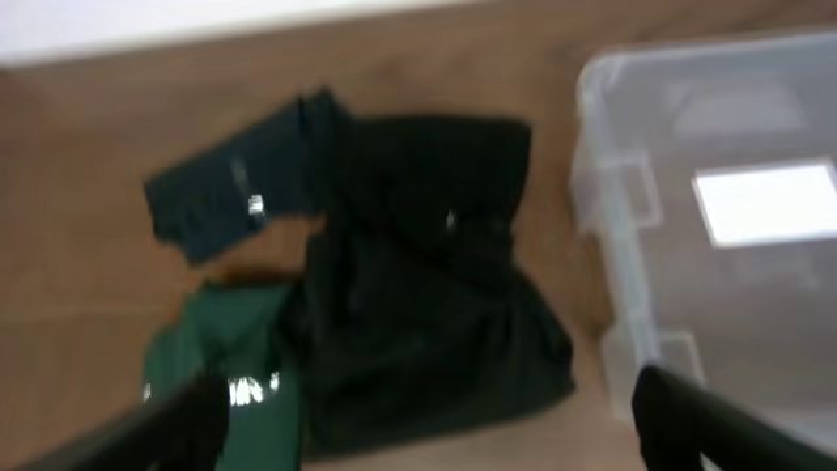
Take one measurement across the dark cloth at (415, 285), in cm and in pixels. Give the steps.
Physical size ~ 29.8 cm
Edges: (383, 120), (444, 432)
Size in the image = sqrt((444 - 383)**2 + (432 - 120)**2) = 318 px
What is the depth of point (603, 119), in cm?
28.9
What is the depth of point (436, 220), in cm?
37.0
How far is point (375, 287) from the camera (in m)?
0.34
